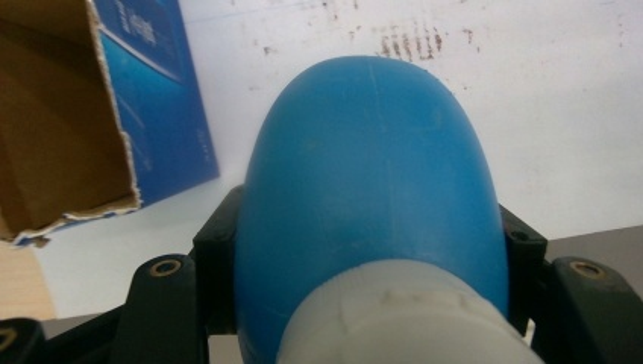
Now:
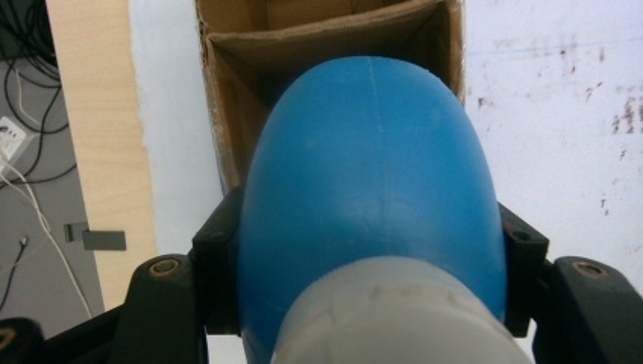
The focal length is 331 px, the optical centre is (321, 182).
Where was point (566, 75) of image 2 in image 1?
[331, 22]
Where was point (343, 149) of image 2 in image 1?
moved
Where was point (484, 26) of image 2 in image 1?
out of view
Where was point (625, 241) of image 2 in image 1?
hidden
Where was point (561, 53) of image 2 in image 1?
[324, 5]
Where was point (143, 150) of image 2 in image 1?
out of view
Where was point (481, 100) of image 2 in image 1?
[266, 49]
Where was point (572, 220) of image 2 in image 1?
hidden
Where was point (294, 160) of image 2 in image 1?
moved
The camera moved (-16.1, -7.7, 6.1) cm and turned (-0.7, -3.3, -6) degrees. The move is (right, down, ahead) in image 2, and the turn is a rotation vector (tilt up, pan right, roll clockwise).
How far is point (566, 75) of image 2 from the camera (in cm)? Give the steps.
Same point in image 1: (331, 22)
Lens distortion: small
Corrected for the turn = (331, 22) rotated by (0.7, 3.3, 6) degrees = (367, 19)
Disparity in x = 367 − 566 = -199 px
Pixels from centre = 367 − 321 = 46 px
Depth = (focal length × move right − pixels from centre × move ahead) ÷ disparity = (331 × (-16.1) − 46 × 6.1) ÷ (-199) = (-5329.1 − 280.6) ÷ (-199) = -5609.7 ÷ (-199) = 28.2 cm
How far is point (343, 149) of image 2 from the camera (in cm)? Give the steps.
Same point in image 1: it moved, so can't triangulate
Depth ≈ 7.3 cm
